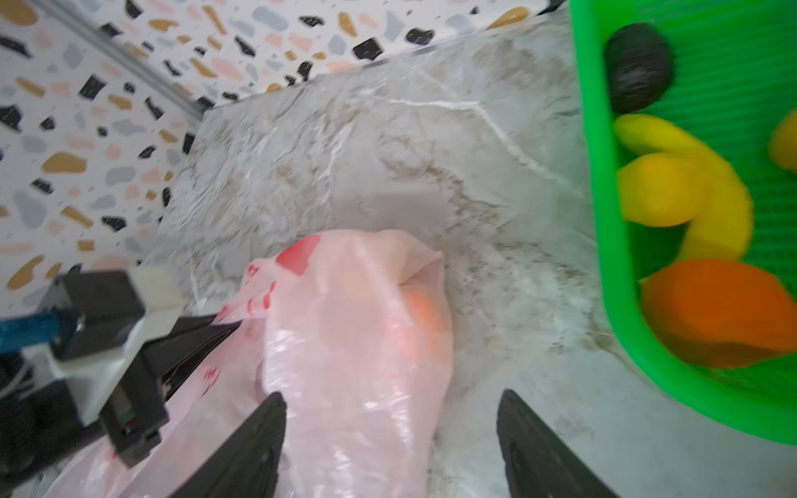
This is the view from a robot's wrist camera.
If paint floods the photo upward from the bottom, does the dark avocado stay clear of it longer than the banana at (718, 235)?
Yes
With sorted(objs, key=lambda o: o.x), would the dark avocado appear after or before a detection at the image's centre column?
After
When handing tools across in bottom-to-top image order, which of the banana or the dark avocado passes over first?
The banana
